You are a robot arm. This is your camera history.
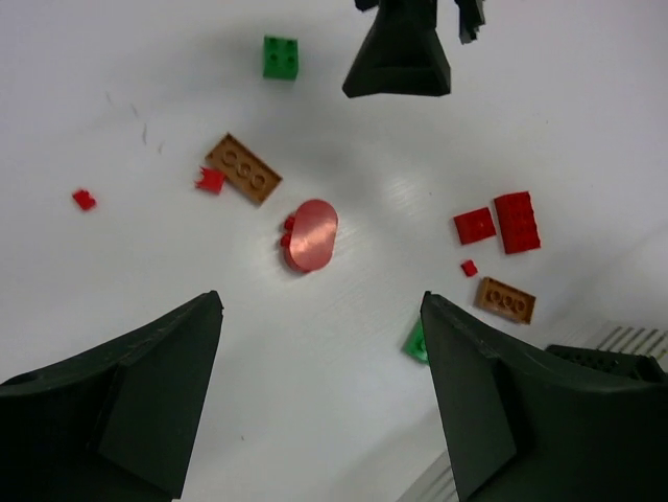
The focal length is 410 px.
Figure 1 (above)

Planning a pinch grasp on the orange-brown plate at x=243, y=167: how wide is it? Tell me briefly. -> Best guess: 36 millimetres.
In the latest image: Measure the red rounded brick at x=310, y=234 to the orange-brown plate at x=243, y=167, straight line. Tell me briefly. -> About 89 millimetres, straight-line.
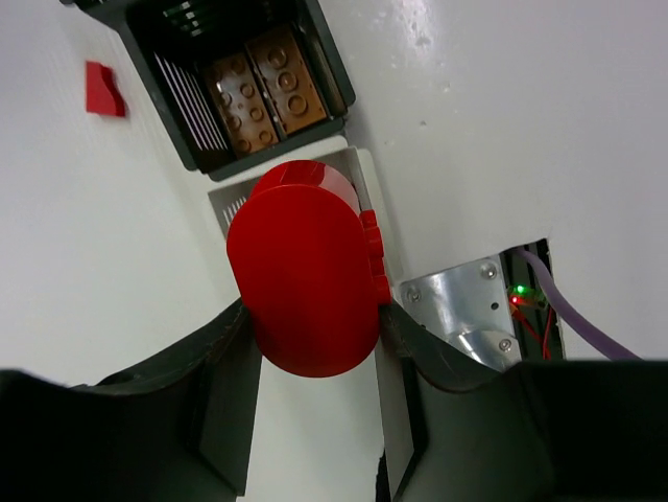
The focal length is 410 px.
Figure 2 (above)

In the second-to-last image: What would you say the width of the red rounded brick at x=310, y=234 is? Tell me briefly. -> About 48 millimetres.
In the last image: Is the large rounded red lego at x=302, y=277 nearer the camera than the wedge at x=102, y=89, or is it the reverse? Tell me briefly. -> That's the large rounded red lego.
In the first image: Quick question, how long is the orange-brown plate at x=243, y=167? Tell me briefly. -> Looks like 64 millimetres.
